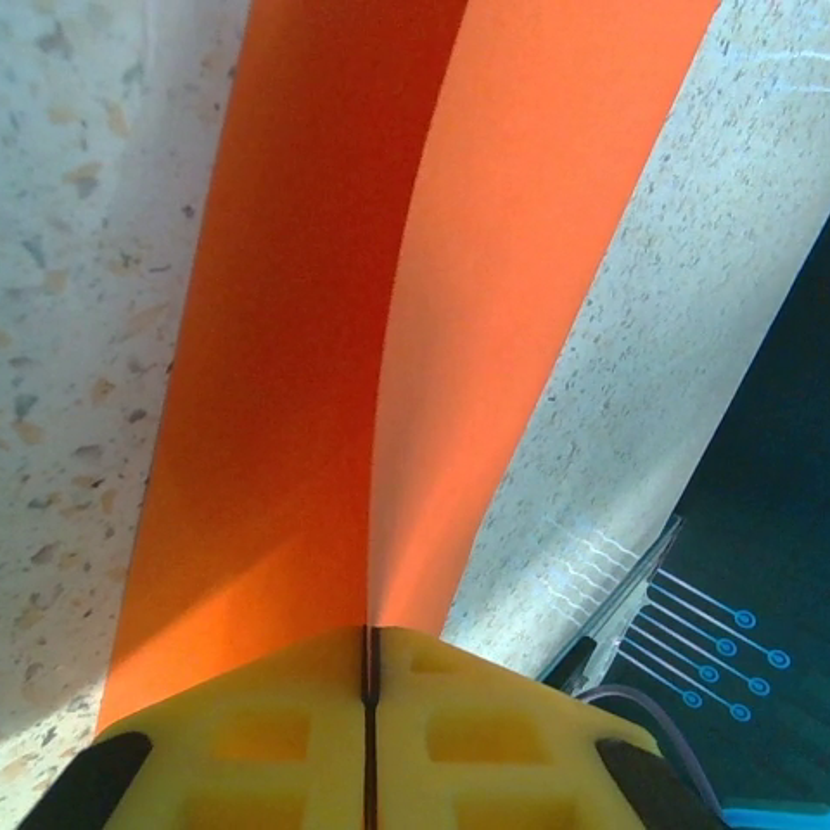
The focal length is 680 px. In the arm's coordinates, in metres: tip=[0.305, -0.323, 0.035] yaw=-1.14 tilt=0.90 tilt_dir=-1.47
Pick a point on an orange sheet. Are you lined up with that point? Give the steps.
Orange sheet: at (260, 535)
Where the gripper would land if lowered straight down: (255, 570)
Error right in the image ≈ -0.003 m
Error up in the image ≈ 0.018 m
Image right, in the arm's axes = (cos(yaw), sin(yaw)) = (cos(-1.14), sin(-1.14)) = (0.418, -0.909)
Image up, in the arm's axes = (-sin(yaw), cos(yaw)) = (0.909, 0.418)
Move = error right × image right + error up × image up = -0.003 × (0.418, -0.909) + 0.018 × (0.909, 0.418) = (0.015, 0.010) m
New position = tip + move = (0.305, -0.323) + (0.015, 0.010) = (0.320, -0.313) m
Distance to move = √(0.015² + 0.010²) = 0.018 m
Lined up (within 0.02 m)? 0.018 < 0.02, so yes
